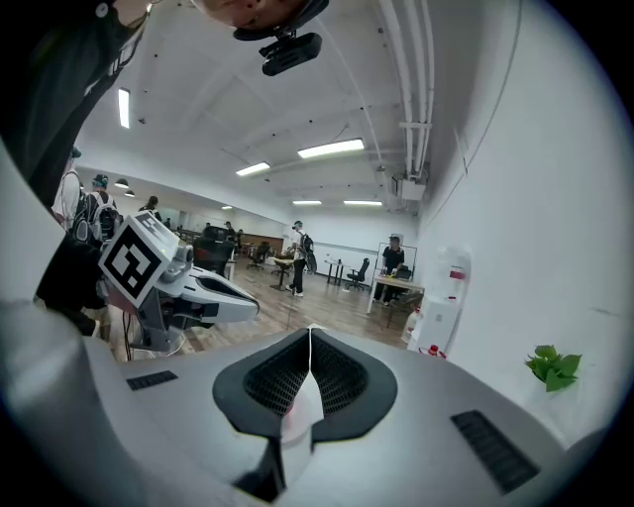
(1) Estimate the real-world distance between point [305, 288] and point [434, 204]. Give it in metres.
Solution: 3.58
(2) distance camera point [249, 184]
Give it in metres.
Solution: 4.59
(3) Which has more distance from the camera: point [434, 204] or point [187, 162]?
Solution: point [187, 162]
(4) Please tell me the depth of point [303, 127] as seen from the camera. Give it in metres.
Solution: 2.51
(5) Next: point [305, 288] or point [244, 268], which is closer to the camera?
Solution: point [305, 288]
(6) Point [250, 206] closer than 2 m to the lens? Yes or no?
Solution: no
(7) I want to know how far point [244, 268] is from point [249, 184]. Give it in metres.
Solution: 2.90
